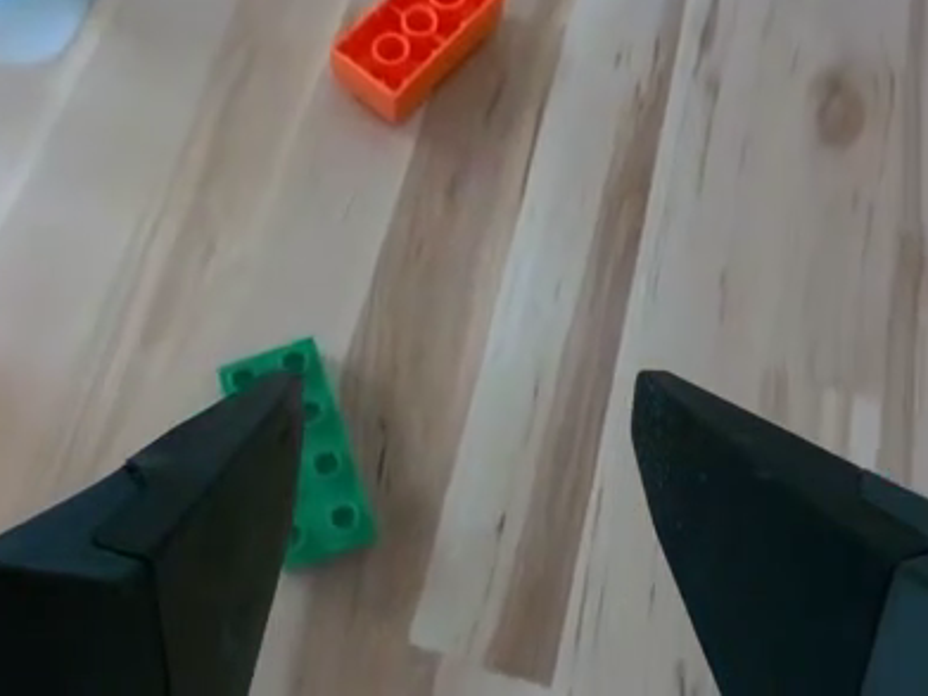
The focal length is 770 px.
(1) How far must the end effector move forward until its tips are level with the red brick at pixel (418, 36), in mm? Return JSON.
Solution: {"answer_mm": 194}
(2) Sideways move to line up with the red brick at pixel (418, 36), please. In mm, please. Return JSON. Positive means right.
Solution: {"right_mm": -8}
